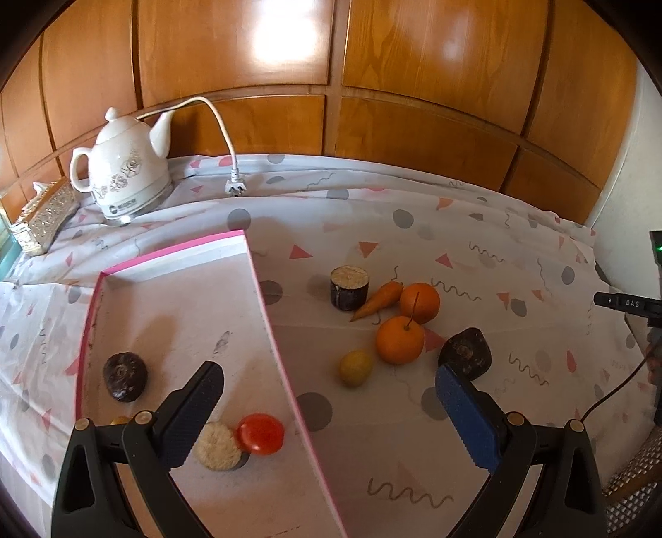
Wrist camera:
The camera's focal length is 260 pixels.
Question: With only the camera's flash lighting them and equally reflective surfaces, which should I tell someone will look dimmer, the dark round fruit seen at (125, 371) or the white kettle?
Answer: The white kettle

Question: Could the gripper sweep through the whole left half of the photo and hit the white kettle?
Answer: Yes

Question: Suppose a radar at the camera lens pinged once. Would the echo off the dark round fruit seen at (125, 371) arrive after the echo off the white kettle?
Answer: No

Question: After rotating the photo 90 degrees clockwise, is the white kettle higher or lower than the red tomato seen at (260, 432)?
Answer: Higher

Question: Would the centre of the photo get closer to the dark round fruit seen at (125, 371) if the dark round fruit seen at (125, 371) were nudged slightly leftward?
Answer: No

Question: If the gripper were directly over the yellow-green fruit seen at (355, 368) but should be over the dark round fruit seen at (125, 371), which way should it shift to correct the error, right or left?
Answer: Left

